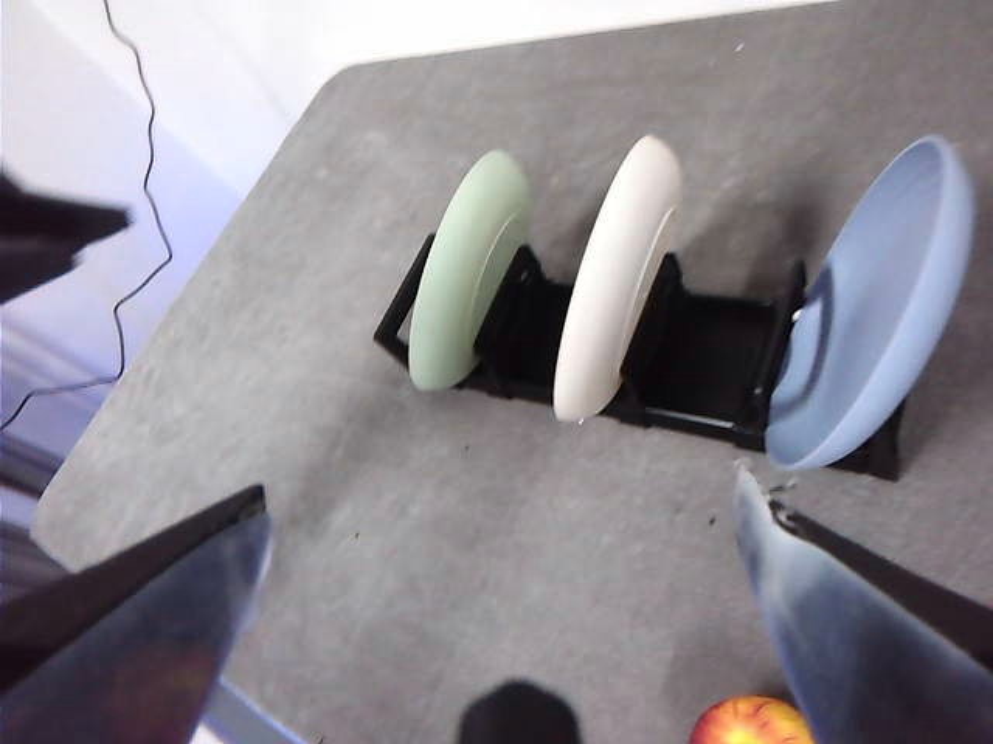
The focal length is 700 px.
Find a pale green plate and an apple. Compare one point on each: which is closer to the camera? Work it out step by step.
Pale green plate: at (481, 233), depth: about 48.1 cm
Apple: at (750, 719), depth: about 35.3 cm
Compare the depths: 35.3 < 48.1
Closer to the camera: apple
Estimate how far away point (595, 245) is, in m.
0.390
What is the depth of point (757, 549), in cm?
12.5
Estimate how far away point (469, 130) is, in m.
0.840
